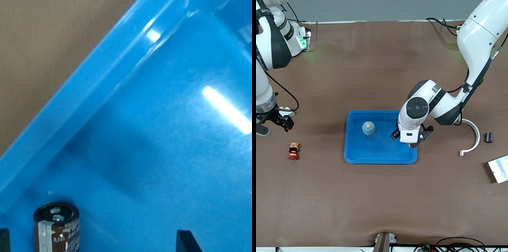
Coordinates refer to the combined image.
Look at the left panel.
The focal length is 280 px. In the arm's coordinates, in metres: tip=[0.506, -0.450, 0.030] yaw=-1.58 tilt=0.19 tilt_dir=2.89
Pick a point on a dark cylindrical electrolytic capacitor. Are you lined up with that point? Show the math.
Dark cylindrical electrolytic capacitor: at (57, 251)
Spot straight below the gripper: (98, 212)
Offset right in the picture ≈ -0.024 m
Offset up in the picture ≈ -0.013 m
Picture right, in the arm's axes = (cos(yaw), sin(yaw)) = (cos(-1.58), sin(-1.58)) = (-0.009, -1.000)
Picture up, in the arm's axes = (-sin(yaw), cos(yaw)) = (1.000, -0.009)
Move = offset right × picture right + offset up × picture up = -0.024 × (-0.009, -1.000) + (-0.013) × (1.000, -0.009) = (-0.013, 0.024) m
Target = tip + move = (0.506, -0.450) + (-0.013, 0.024) = (0.493, -0.426) m
Distance to move = √((-0.013)² + 0.024²) = 0.027 m
Lined up (within 0.02 m)? 0.027 ≥ 0.02, so no
